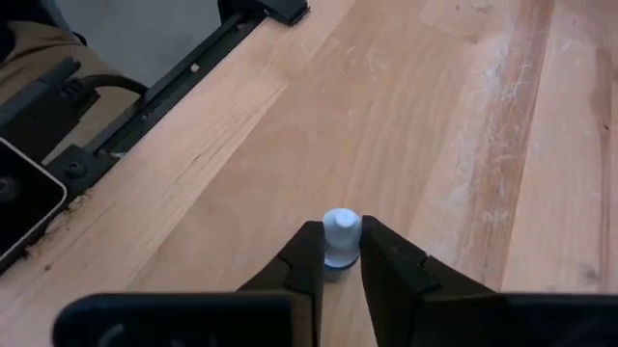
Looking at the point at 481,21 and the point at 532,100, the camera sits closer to the point at 532,100.
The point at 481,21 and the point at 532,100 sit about 7.9 cm from each other.
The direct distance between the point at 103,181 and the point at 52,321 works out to 5.8 cm.
